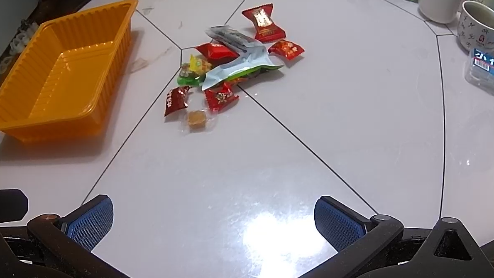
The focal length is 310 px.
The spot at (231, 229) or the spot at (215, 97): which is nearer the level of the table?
The spot at (231, 229).
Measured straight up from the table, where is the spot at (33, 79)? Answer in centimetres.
3 centimetres.
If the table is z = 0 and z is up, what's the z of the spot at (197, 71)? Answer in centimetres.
2 centimetres.
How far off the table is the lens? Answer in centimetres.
29 centimetres.
